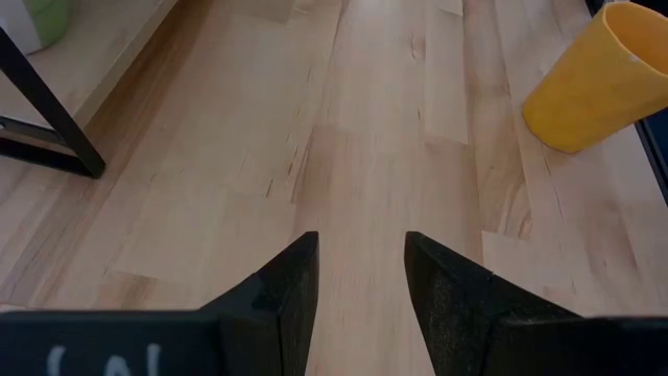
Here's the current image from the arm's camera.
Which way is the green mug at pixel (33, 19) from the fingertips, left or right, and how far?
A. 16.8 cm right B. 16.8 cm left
B
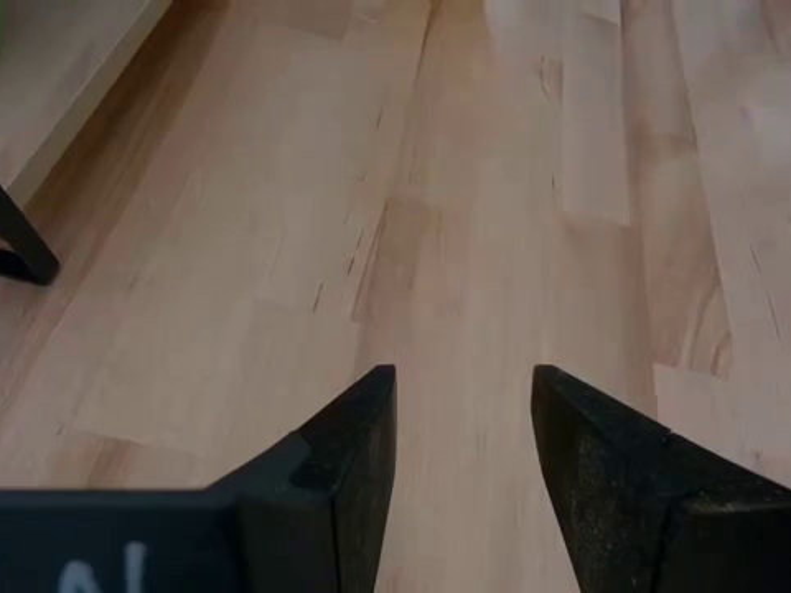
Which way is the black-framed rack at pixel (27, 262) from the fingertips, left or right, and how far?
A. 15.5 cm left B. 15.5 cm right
A
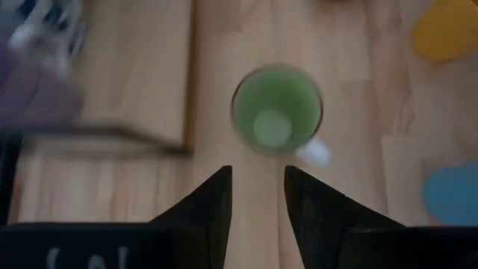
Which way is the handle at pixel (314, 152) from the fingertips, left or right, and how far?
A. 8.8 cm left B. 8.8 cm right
B
